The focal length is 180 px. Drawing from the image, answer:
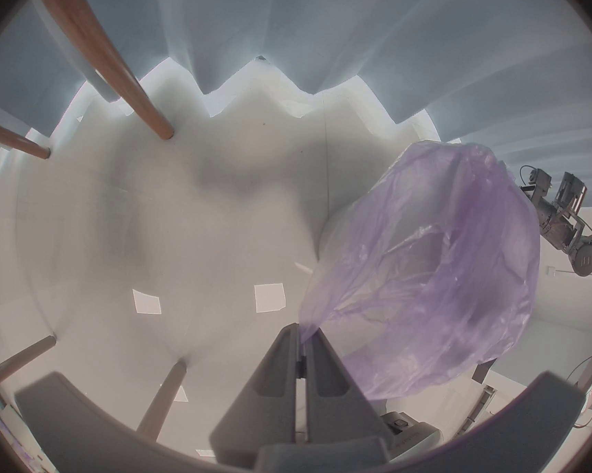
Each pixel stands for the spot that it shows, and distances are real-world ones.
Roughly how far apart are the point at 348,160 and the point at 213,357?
457mm

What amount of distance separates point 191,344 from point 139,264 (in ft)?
0.54

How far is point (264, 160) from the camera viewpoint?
0.29 metres

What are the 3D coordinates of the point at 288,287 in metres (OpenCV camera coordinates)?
(-0.013, 0.089, 0.306)

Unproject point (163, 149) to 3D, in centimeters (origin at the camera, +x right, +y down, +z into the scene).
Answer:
(-22.8, -14.9, 24.1)

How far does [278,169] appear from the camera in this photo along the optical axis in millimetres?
297

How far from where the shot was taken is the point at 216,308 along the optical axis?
0.27 meters

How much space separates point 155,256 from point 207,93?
0.926 feet

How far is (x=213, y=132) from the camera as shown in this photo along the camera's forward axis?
0.26 metres

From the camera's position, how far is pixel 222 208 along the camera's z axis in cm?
27.4

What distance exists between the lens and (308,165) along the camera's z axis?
12.26 inches

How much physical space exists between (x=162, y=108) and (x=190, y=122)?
7.1 centimetres

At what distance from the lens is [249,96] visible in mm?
277

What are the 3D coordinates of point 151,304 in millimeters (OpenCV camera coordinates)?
(-247, 117, 240)

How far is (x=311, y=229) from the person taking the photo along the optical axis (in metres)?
0.32

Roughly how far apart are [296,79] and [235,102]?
118mm

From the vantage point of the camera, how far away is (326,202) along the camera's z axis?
32.3cm

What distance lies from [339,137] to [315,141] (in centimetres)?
5.8
